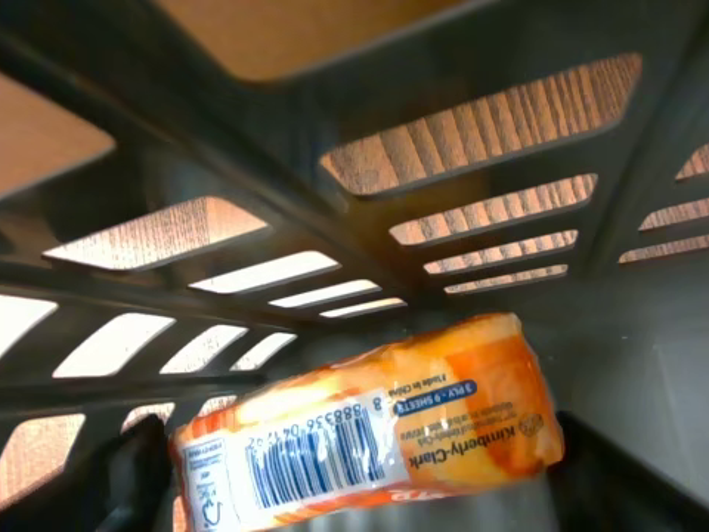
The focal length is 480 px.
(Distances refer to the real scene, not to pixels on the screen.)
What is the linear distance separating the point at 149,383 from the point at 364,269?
2.04 inches

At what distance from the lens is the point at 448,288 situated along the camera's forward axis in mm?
105

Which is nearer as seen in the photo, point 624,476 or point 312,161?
point 312,161

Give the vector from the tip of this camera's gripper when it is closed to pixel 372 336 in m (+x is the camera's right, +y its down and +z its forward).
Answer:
(0.005, -0.015, 0.036)

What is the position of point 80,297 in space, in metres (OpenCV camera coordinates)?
(-0.037, 0.004, 0.065)

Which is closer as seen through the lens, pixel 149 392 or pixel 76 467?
pixel 76 467

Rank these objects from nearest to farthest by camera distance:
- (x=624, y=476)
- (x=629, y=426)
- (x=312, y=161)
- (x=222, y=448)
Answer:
(x=312, y=161) → (x=624, y=476) → (x=222, y=448) → (x=629, y=426)

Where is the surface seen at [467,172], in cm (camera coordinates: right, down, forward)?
(1.2, -1.0, 5.2)

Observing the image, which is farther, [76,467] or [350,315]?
[350,315]

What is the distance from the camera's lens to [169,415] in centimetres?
10.9

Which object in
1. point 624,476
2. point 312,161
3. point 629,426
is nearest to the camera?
point 312,161

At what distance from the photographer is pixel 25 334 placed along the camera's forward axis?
68 mm

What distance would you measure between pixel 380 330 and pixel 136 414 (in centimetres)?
6.2

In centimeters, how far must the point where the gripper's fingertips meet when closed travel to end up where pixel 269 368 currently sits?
4.6

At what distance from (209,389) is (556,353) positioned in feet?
0.290

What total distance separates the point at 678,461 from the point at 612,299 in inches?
1.63

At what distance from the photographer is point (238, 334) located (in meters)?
0.106

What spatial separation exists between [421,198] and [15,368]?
65mm

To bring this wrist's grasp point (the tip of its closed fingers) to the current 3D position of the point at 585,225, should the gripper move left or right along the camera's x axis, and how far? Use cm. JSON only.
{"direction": "right", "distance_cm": 3.7}

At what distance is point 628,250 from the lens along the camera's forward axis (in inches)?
3.71

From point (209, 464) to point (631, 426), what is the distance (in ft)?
0.327

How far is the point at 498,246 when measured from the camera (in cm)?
8.1

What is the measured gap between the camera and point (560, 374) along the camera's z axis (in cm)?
12.3

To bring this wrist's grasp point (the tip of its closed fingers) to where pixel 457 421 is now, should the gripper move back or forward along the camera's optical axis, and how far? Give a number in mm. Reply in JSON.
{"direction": "back", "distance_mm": 20}

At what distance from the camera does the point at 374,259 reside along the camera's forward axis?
0.078 meters

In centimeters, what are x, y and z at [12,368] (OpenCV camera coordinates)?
(-5.1, 1.5, 7.2)

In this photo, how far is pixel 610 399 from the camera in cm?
11.9
